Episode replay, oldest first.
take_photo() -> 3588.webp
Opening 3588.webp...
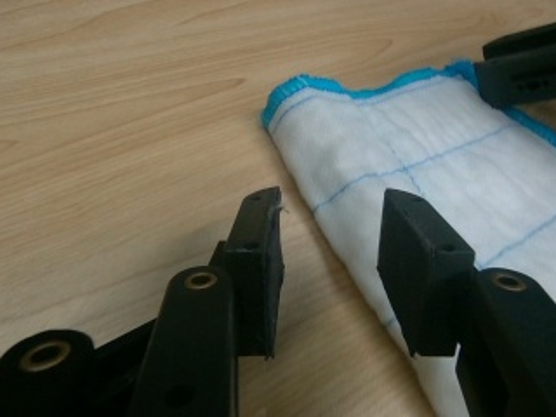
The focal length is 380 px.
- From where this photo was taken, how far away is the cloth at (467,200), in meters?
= 0.148
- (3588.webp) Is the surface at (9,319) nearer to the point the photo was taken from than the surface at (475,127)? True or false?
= true
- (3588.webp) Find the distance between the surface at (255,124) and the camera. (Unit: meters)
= 0.160
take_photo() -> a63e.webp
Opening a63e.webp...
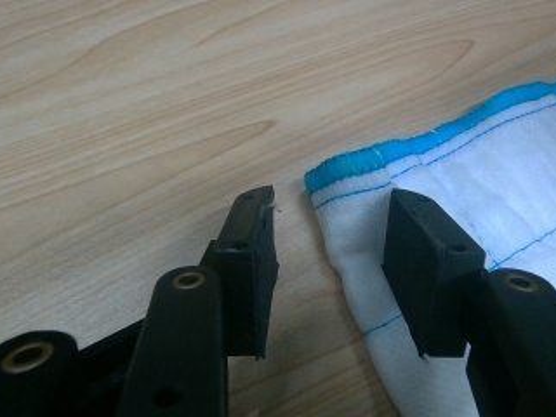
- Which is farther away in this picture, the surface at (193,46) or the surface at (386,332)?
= surface at (193,46)
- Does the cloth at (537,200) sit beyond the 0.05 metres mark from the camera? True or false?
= true
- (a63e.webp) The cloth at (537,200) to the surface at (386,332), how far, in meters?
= 0.057
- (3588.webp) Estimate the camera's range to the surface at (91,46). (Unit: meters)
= 0.168
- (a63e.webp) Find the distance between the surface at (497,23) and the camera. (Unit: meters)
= 0.165
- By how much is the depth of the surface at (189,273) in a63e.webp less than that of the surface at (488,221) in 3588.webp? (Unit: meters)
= 0.072
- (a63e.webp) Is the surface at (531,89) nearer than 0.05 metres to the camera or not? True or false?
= false
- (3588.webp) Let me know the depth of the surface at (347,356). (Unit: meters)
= 0.114
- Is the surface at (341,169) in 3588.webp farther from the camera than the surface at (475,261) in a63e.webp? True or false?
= true
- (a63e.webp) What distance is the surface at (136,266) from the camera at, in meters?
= 0.107
